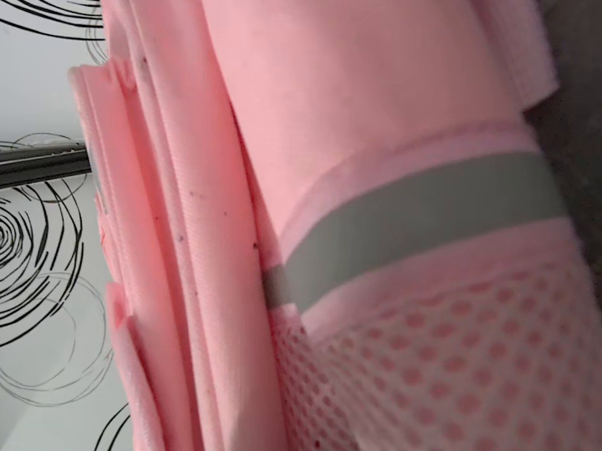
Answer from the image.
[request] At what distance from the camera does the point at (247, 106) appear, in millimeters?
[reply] It's roughly 79 millimeters from the lens.
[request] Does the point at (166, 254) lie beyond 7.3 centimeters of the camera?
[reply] yes
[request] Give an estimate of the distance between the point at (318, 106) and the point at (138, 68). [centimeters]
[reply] roughly 6.1 centimeters
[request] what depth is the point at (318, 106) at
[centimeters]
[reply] Around 6.9 centimeters.
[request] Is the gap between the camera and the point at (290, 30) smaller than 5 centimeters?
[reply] no
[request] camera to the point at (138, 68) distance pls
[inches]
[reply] Somewhere near 4.2 inches.
